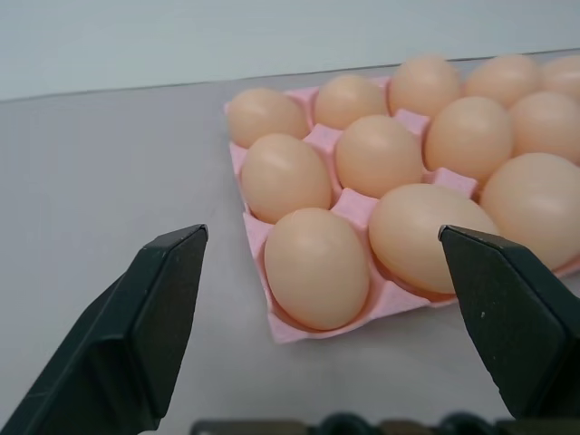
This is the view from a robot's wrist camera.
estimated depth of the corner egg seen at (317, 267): 127 mm
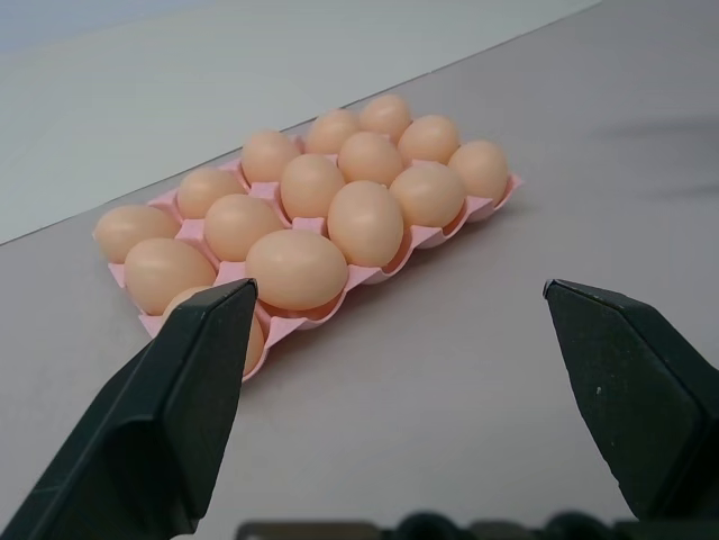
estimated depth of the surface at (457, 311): 238 mm
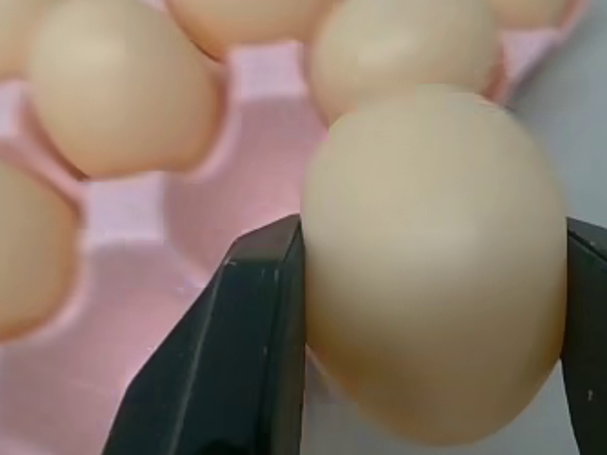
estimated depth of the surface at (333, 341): 95 mm
